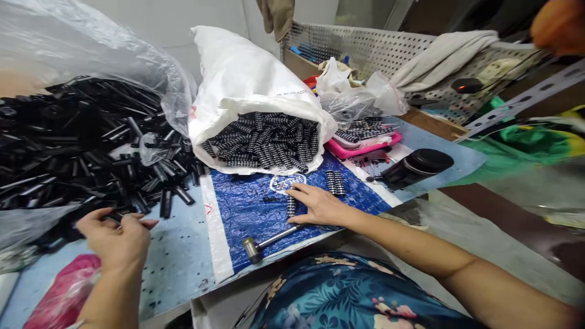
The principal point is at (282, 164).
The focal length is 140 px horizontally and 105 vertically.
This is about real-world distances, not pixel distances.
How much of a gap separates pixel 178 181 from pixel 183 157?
96 mm

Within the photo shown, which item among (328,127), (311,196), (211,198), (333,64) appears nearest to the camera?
(311,196)

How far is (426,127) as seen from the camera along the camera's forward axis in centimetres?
39.5

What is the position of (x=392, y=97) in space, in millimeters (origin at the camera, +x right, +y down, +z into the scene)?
(264, -214, 342)

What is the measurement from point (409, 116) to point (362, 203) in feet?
1.17

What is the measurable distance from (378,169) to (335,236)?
0.993 feet

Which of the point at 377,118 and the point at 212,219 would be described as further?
the point at 377,118

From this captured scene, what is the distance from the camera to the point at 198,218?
369mm

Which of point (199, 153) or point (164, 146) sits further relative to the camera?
point (164, 146)

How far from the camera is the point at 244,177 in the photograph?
0.44m

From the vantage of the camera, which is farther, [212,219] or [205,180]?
[205,180]

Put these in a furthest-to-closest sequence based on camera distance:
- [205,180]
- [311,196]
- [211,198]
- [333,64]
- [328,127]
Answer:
[333,64]
[205,180]
[211,198]
[328,127]
[311,196]

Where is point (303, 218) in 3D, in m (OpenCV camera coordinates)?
(0.047, 0.159, 0.315)

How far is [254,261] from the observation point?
287 millimetres

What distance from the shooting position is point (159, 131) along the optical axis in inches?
16.65

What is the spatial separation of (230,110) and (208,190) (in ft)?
0.96

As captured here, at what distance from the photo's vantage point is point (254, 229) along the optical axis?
34.5 centimetres

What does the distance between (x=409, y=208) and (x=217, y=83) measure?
33.16 inches

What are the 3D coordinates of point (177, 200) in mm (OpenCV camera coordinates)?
(-299, 137, 404)

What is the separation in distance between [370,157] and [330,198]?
1.013 ft

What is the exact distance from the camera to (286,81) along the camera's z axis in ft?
1.43

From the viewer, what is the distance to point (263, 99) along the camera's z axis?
12.33 inches

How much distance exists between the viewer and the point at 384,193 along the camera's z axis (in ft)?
1.28
